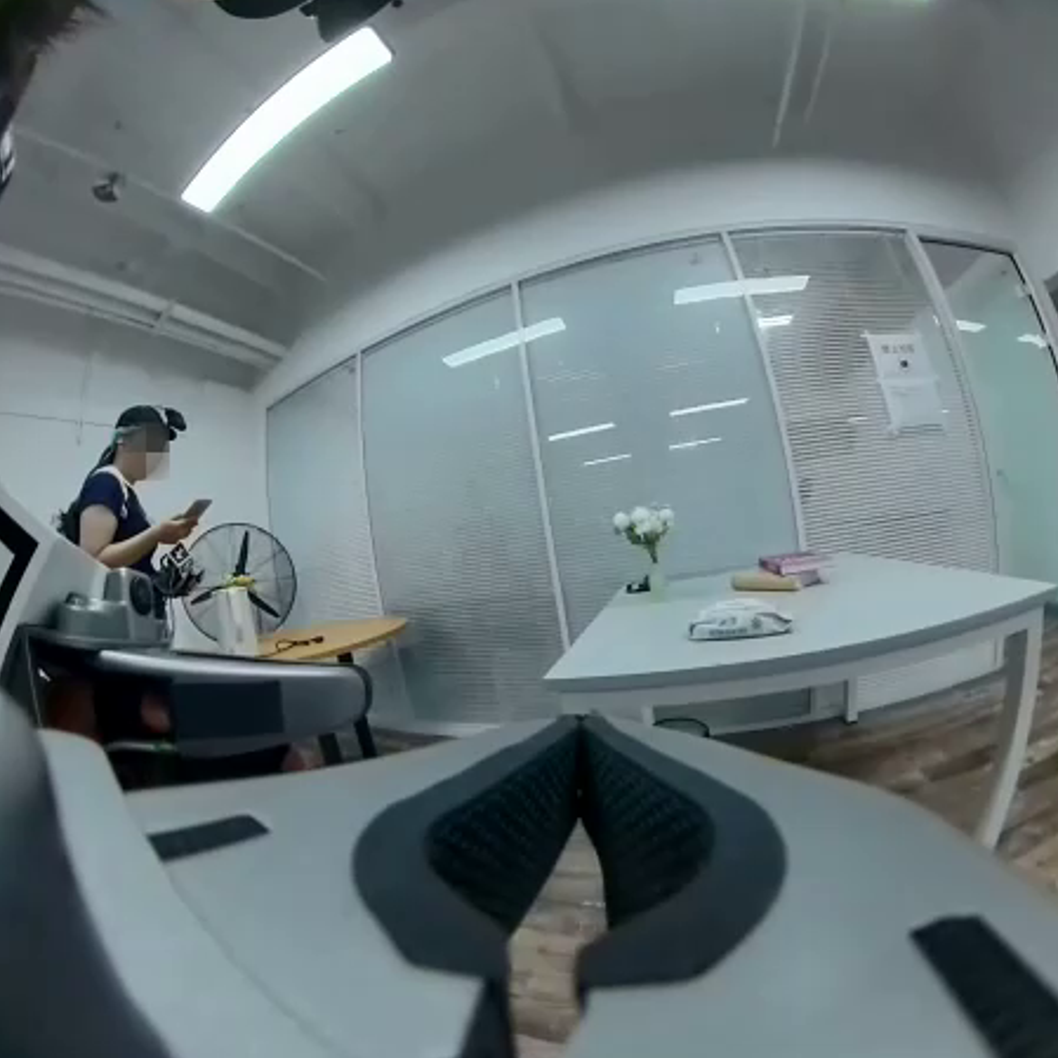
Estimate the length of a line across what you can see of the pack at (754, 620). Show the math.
Actual size ≈ 18.4 cm
Opposite edges: (691, 620), (790, 620)
Size in the image = 790 - 691 = 99 px
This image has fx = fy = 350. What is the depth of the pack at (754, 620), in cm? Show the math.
Depth = focal length * actual size / size in the image = 350 * 18.4 / 99 = 65.1 cm
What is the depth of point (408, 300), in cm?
186.7
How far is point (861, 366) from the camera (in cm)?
128.9
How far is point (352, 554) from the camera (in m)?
2.01
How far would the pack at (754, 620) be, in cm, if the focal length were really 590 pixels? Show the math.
Depth = focal length * actual size / size in the image = 590 * 18.4 / 99 = 109.7 cm
